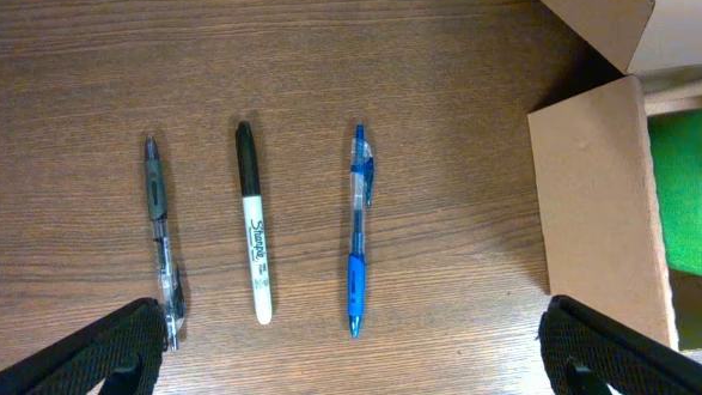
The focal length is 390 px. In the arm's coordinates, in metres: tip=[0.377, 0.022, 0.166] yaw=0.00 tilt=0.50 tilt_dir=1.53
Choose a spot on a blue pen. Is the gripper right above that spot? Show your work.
Blue pen: pixel (362, 160)
Going straight down, the gripper lands at: (351, 240)
Error right in the picture ≈ 0.007 m
Error up in the picture ≈ 0.054 m
Picture right, in the arm's axes = (cos(yaw), sin(yaw)) = (cos(0.00), sin(0.00)) = (1.000, 0.000)
Picture up, in the arm's axes = (-sin(yaw), cos(yaw)) = (0.000, 1.000)
Move = error right × picture right + error up × picture up = 0.007 × (1.000, 0.000) + 0.054 × (0.000, 1.000) = (0.007, 0.054) m
New position = tip + move = (0.377, 0.022) + (0.007, 0.054) = (0.384, 0.076) m
Distance to move = √(0.007² + 0.054²) = 0.054 m
Lined up (within 0.02 m)? 0.054 ≥ 0.02, so no
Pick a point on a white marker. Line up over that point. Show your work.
White marker: pixel (245, 145)
Going straight down, the gripper lands at: (351, 240)
Error right in the picture ≈ -0.072 m
Error up in the picture ≈ 0.063 m
Picture right, in the arm's axes = (cos(yaw), sin(yaw)) = (cos(0.00), sin(0.00)) = (1.000, 0.000)
Picture up, in the arm's axes = (-sin(yaw), cos(yaw)) = (0.000, 1.000)
Move = error right × picture right + error up × picture up = -0.072 × (1.000, 0.000) + 0.063 × (0.000, 1.000) = (-0.072, 0.063) m
New position = tip + move = (0.377, 0.022) + (-0.072, 0.063) = (0.305, 0.085) m
Distance to move = √((-0.072)² + 0.063²) = 0.096 m
Lined up already (within 0.02 m)? 0.096 ≥ 0.02, so no
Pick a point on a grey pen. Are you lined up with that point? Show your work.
Grey pen: pixel (169, 277)
Going straight down, the gripper lands at: (351, 240)
Error right in the picture ≈ -0.122 m
Error up in the picture ≈ -0.026 m
Picture right, in the arm's axes = (cos(yaw), sin(yaw)) = (cos(0.00), sin(0.00)) = (1.000, 0.000)
Picture up, in the arm's axes = (-sin(yaw), cos(yaw)) = (0.000, 1.000)
Move = error right × picture right + error up × picture up = -0.122 × (1.000, 0.000) + (-0.026) × (0.000, 1.000) = (-0.122, -0.026) m
New position = tip + move = (0.377, 0.022) + (-0.122, -0.026) = (0.255, -0.004) m
Distance to move = √((-0.122)² + (-0.026)²) = 0.125 m
Lined up (within 0.02 m)? 0.125 ≥ 0.02, so no
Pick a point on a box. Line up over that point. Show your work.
Box: pixel (654, 12)
Going straight down, the gripper lands at: (351, 240)
Error right in the picture ≈ 0.136 m
Error up in the picture ≈ 0.116 m
Picture right, in the arm's axes = (cos(yaw), sin(yaw)) = (cos(0.00), sin(0.00)) = (1.000, 0.000)
Picture up, in the arm's axes = (-sin(yaw), cos(yaw)) = (0.000, 1.000)
Move = error right × picture right + error up × picture up = 0.136 × (1.000, 0.000) + 0.116 × (0.000, 1.000) = (0.136, 0.116) m
New position = tip + move = (0.377, 0.022) + (0.136, 0.116) = (0.513, 0.138) m
Distance to move = √(0.136² + 0.116²) = 0.179 m
Lined up already (within 0.02 m)? 0.179 ≥ 0.02, so no
